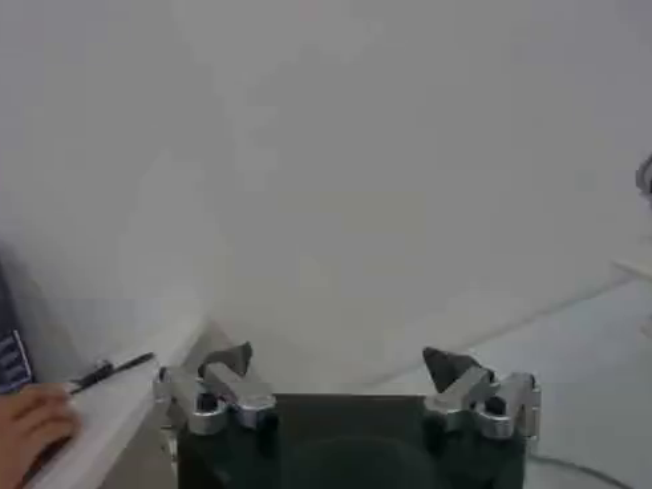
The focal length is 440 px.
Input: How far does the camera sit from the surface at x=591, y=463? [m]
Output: 0.397
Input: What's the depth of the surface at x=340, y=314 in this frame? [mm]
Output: 655
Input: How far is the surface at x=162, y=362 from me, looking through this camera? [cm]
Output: 53.1
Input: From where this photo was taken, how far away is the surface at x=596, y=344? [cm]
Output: 53.1
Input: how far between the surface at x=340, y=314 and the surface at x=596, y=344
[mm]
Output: 330
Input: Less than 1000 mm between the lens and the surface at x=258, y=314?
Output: Yes
